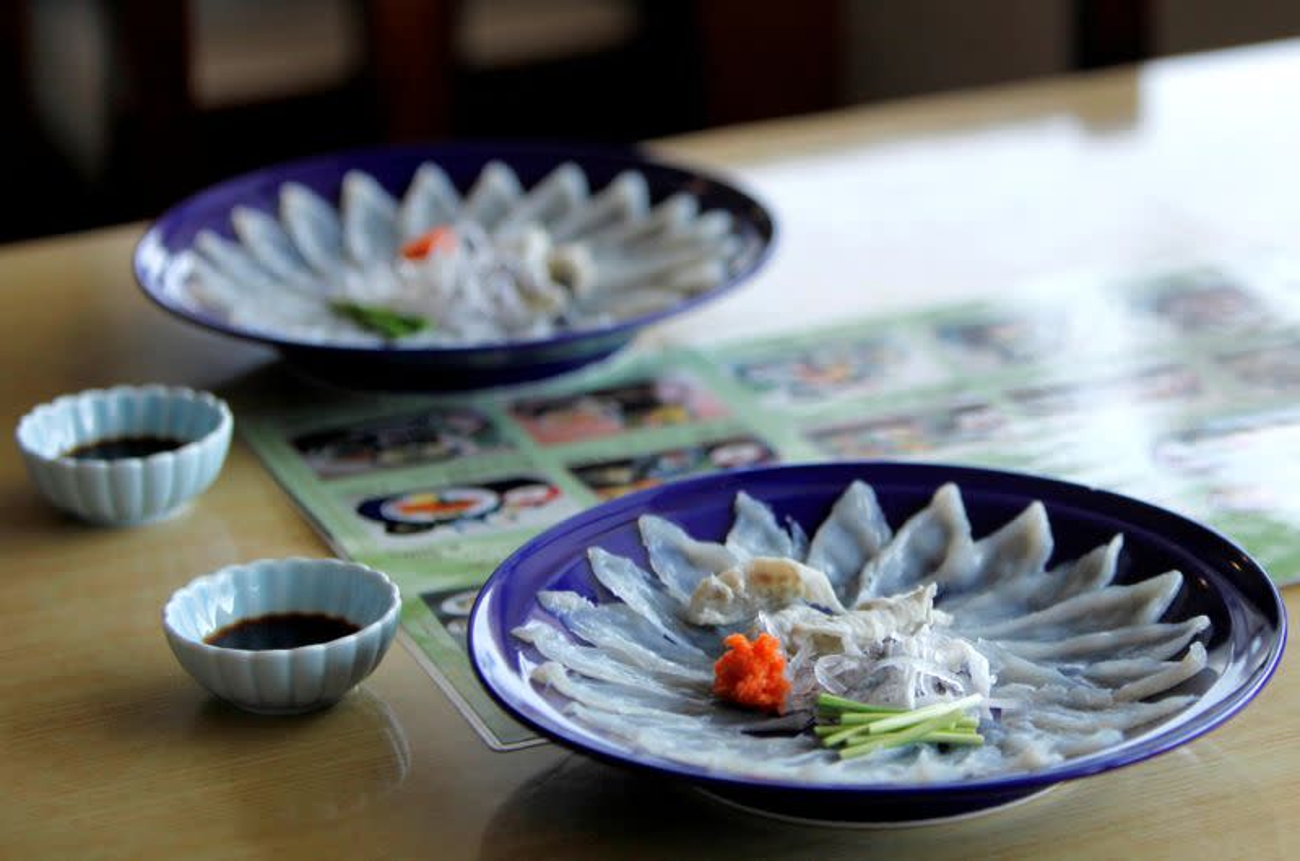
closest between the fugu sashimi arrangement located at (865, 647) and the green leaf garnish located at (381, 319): the fugu sashimi arrangement
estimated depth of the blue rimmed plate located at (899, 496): 43in
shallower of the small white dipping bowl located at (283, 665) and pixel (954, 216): the small white dipping bowl located at (283, 665)
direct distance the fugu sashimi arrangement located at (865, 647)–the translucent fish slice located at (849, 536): 4in
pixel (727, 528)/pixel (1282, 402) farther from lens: pixel (1282, 402)
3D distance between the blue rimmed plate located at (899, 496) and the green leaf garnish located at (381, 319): 13in
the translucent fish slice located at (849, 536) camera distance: 43in
